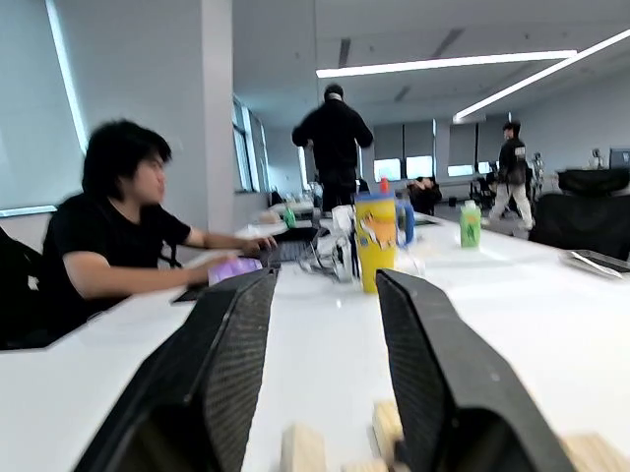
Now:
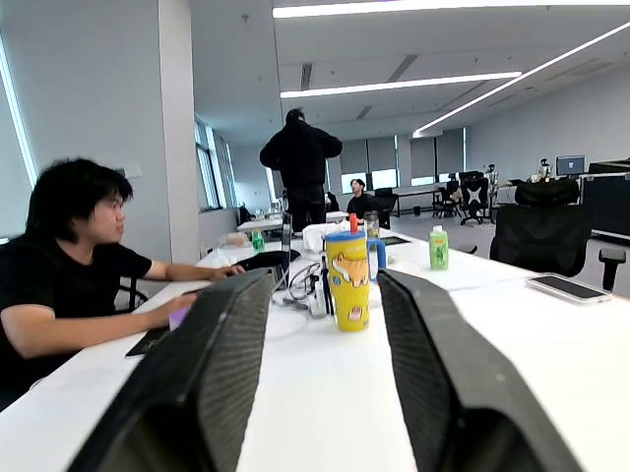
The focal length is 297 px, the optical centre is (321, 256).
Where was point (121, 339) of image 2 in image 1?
[164, 290]
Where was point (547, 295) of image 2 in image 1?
[582, 272]
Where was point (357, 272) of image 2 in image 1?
[385, 235]
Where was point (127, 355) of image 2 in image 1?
[171, 301]
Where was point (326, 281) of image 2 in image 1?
[353, 243]
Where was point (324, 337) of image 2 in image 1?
[348, 298]
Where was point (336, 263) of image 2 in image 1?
[364, 223]
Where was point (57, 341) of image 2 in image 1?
[110, 286]
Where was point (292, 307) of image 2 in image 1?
[320, 273]
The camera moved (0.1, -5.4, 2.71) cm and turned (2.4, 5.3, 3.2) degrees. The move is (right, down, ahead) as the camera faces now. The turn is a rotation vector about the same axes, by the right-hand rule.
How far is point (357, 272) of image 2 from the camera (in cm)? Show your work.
Same point in image 1: (385, 235)
Lens distortion: small
Corrected for the turn = (385, 235) rotated by (-2.4, -5.3, -3.2) degrees = (356, 245)
Disparity in y = 245 - 272 = -27 px
Pixels from centre = 245 - 256 = -11 px
Depth = (focal length * move down - pixels from centre * move ahead) / disparity = (297 * (-5.4) - (-11) * 2.71) / (-27) = (-1603.8 - (-29.81)) / (-27) = -1573.99 / (-27) = 58.3 cm
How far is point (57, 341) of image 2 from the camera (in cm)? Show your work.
Same point in image 1: (110, 286)
Lens distortion: small
Corrected for the turn = (110, 286) rotated by (-2.4, -5.3, -3.2) degrees = (67, 315)
Disparity in y = 315 - 341 = -26 px
Pixels from centre = 315 - 256 = 59 px
Depth = (focal length * move down - pixels from centre * move ahead) / disparity = (297 * (-5.4) - 59 * 2.71) / (-26) = (-1603.8 - 159.89) / (-26) = -1763.69 / (-26) = 67.8 cm
